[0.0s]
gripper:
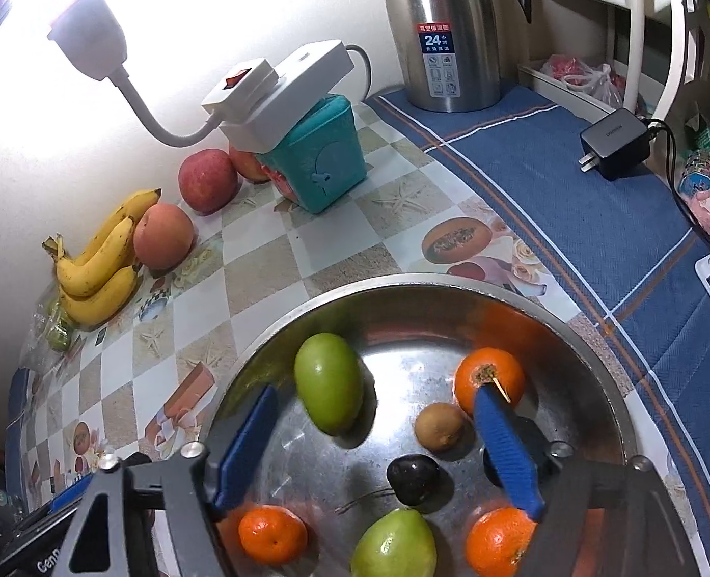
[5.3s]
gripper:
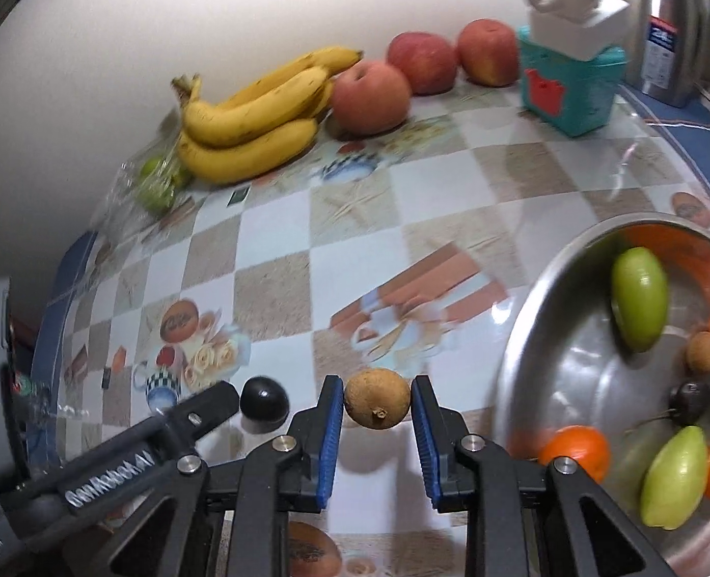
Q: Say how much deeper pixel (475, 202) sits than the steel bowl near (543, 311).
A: Roughly 7.1 cm farther from the camera.
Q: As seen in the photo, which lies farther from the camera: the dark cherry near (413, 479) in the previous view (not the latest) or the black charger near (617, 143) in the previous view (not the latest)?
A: The black charger is further away.
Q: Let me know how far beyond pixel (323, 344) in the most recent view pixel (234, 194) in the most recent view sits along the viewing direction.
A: Roughly 10.2 cm.
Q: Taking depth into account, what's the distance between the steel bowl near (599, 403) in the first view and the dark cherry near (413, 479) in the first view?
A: roughly 9.8 cm
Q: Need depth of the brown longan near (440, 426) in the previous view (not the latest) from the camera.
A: Roughly 13.4 cm.
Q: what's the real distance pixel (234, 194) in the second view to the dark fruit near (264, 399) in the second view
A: roughly 21.2 cm
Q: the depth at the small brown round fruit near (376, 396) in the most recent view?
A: The camera is 11.2 cm from the small brown round fruit near (376, 396) in the most recent view.
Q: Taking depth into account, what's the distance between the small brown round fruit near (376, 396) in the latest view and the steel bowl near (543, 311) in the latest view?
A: 8.5 cm or so.
